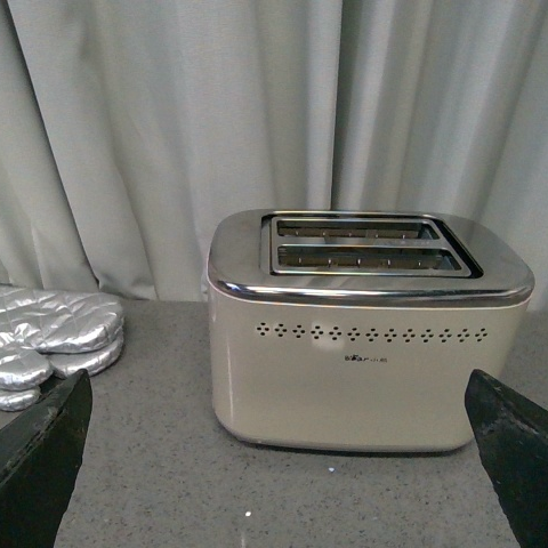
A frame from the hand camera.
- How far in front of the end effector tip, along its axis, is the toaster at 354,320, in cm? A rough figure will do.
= 19
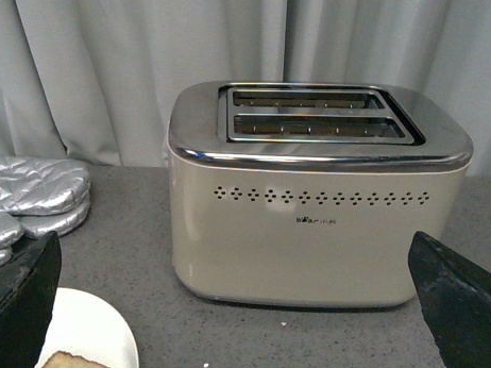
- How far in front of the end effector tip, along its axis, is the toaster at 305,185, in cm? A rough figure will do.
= 19
